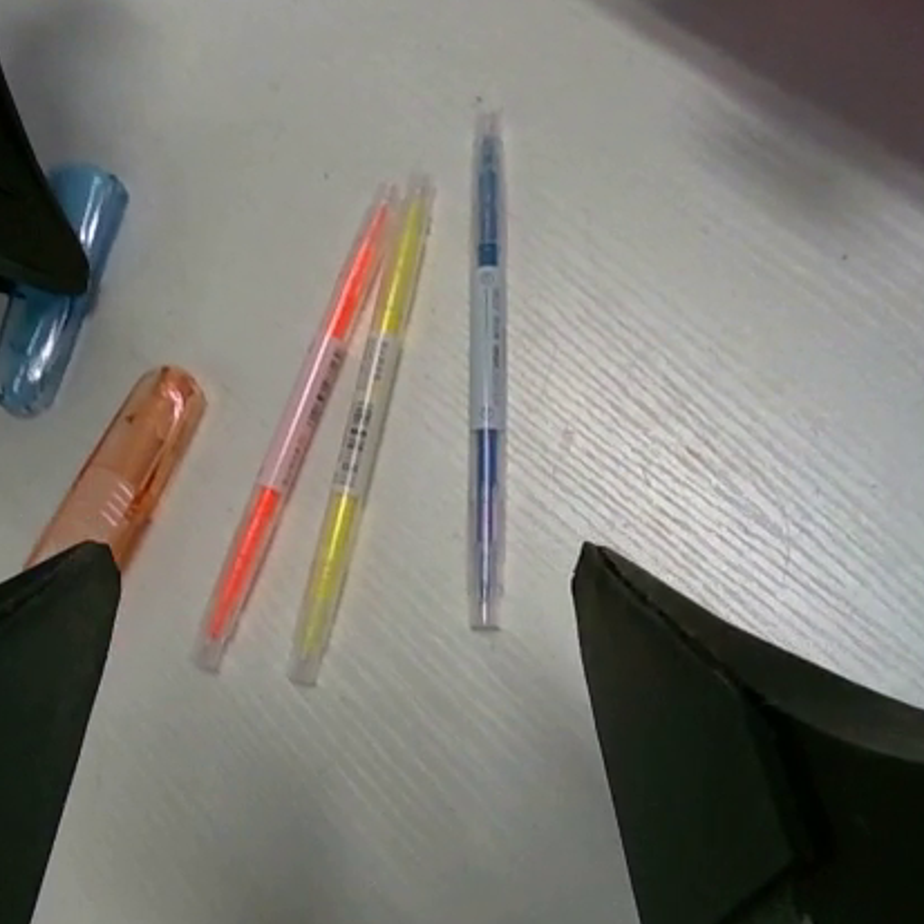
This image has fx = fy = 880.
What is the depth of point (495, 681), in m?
0.232
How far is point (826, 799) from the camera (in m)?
0.069
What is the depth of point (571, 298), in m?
0.251
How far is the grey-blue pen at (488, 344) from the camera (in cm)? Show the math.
True size ≈ 15.6 cm
Opposite edges: (488, 112), (488, 627)
Size in pixels = 627 − 112 = 515 px
Distance from the camera = focal length × true size ÷ size in pixels = 880 × 15.6 ÷ 515 = 26.7 cm
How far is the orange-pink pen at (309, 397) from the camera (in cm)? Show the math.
True size ≈ 15.3 cm
Opposite edges: (202, 664), (393, 191)
Size in pixels = √((393 − 202)² + (664 − 191)²) = 510 px
Distance from the camera = focal length × true size ÷ size in pixels = 880 × 15.3 ÷ 510 = 26.4 cm
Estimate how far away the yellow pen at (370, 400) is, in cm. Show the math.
True size ≈ 15.4 cm
Opposite edges: (302, 684), (424, 180)
Size in pixels = √((424 − 302)² + (684 − 180)²) = 519 px
Distance from the camera = focal length × true size ÷ size in pixels = 880 × 15.4 ÷ 519 = 26.1 cm
